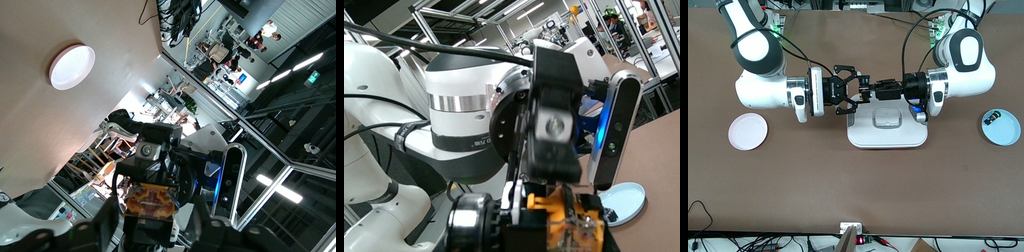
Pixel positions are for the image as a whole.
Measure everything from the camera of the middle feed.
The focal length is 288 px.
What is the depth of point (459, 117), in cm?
31.3
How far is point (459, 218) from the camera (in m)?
0.117
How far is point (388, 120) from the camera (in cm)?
40.6
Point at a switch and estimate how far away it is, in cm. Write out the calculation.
Pixel: (569, 244)
Opposite edges: (547, 241), (604, 226)
Span in the image = sqrt((604 - 547)^2 + (241 - 226)^2) = 59 px
Physical span: about 2.4 cm
Depth = focal length * physical span / span in the image = 288 * 2.4 / 59 = 11.7 cm
